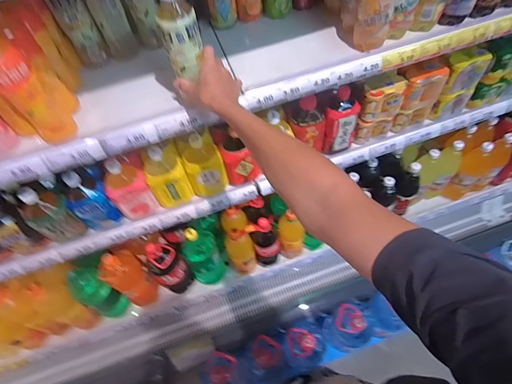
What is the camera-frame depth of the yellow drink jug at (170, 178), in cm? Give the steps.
Edge pixels: (153, 144), (178, 206)
Actual size across the line of sight ≈ 16.8 cm
Size in the image = √((178 - 153)² + (206 - 144)²) = 67 px
Focal length ≈ 320 px
Distance = focal length × actual size / size in the image = 320 × 16.8 / 67 = 80.2 cm
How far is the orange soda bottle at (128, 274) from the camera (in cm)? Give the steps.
Edge pixels: (102, 255), (158, 297)
Actual size across the line of sight ≈ 22.7 cm
Size in the image = √((158 - 102)² + (297 - 255)²) = 70 px
Distance = focal length × actual size / size in the image = 320 × 22.7 / 70 = 103.8 cm
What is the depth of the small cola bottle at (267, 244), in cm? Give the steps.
Edge pixels: (259, 217), (272, 264)
Actual size across the line of sight ≈ 16.1 cm
Size in the image = √((272 - 259)² + (264 - 217)²) = 49 px
Distance = focal length × actual size / size in the image = 320 × 16.1 / 49 = 105.1 cm
